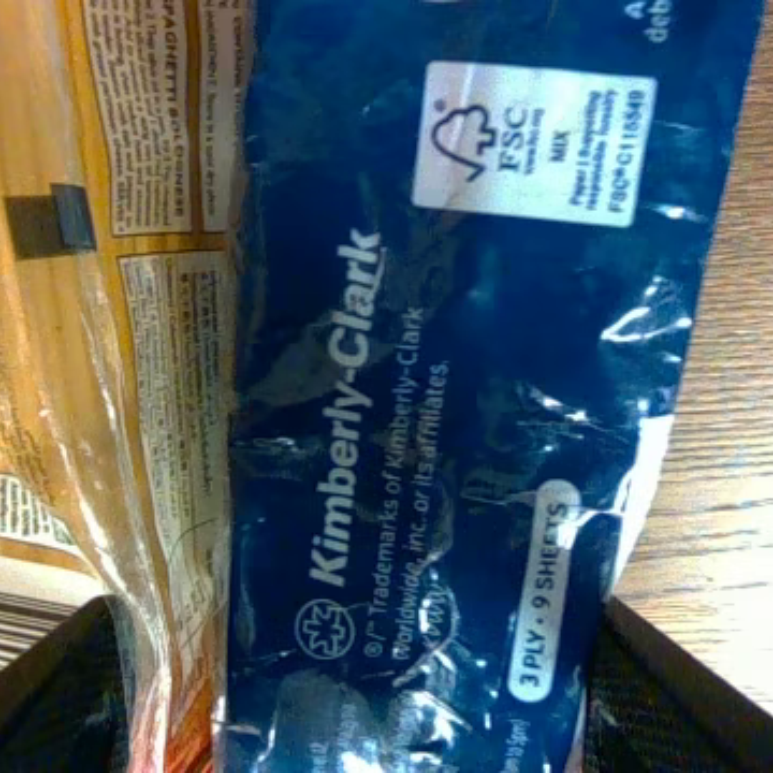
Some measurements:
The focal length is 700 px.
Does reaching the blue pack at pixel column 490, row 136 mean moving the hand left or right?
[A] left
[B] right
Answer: B
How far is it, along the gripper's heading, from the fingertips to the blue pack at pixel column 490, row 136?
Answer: 0.6 cm
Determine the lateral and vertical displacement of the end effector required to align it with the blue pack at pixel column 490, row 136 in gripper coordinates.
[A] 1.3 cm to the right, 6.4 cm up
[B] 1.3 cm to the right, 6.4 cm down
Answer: A
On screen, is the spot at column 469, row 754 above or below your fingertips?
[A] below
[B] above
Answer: A
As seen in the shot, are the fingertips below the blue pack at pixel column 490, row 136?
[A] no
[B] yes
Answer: B
